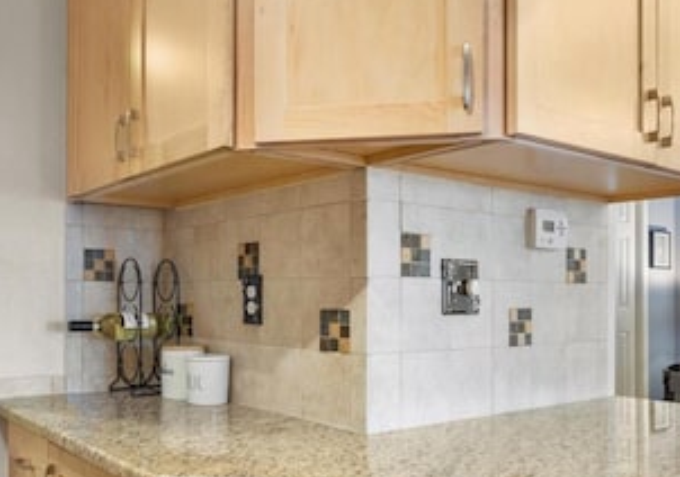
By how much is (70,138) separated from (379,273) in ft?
3.03

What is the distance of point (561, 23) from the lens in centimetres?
137

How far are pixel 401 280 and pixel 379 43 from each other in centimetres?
50

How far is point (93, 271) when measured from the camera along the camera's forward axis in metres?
1.88

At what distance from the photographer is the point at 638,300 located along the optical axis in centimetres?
511

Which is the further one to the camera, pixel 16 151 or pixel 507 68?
pixel 16 151

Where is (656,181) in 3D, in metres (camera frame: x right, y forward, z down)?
(0.73, 1.81, -0.13)

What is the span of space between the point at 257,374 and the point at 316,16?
0.83 metres

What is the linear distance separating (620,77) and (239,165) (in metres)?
0.76

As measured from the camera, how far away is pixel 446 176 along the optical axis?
64.8 inches

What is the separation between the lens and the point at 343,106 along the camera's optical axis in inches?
50.3

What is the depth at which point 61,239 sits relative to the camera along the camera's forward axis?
183cm

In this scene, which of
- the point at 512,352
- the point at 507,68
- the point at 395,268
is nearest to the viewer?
the point at 507,68

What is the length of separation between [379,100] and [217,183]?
55 cm

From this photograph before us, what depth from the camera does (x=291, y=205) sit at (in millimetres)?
1646

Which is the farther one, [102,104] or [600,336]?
[600,336]

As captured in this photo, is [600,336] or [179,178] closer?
[179,178]

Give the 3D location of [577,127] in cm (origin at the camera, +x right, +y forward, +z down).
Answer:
(42, 139, -20)

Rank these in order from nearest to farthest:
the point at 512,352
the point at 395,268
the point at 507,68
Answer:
the point at 507,68 < the point at 395,268 < the point at 512,352

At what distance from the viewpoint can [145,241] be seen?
2010 millimetres

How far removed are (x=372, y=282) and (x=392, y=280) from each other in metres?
0.06

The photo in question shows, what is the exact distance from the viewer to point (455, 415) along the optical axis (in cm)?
162

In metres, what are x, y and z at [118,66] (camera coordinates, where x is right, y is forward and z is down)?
(-0.51, 1.62, -0.39)
